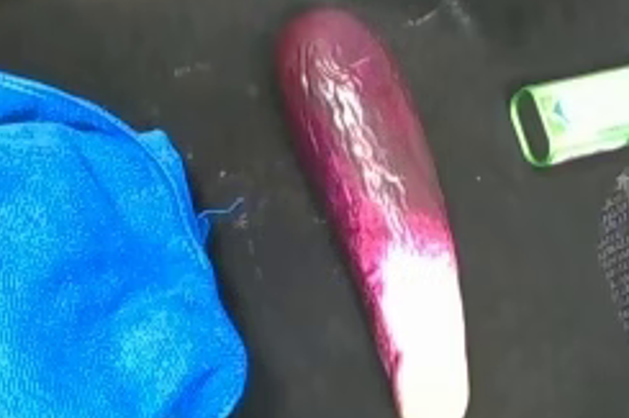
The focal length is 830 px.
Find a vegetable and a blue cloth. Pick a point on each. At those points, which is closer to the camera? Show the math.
Vegetable: pixel (365, 160), depth ~ 27.9 cm
Blue cloth: pixel (109, 365), depth ~ 23.7 cm
Comparison: 23.7 < 27.9
Closer to the camera: blue cloth
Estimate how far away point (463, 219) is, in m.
0.318
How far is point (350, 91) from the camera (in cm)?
28.3
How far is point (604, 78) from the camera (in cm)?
32.7
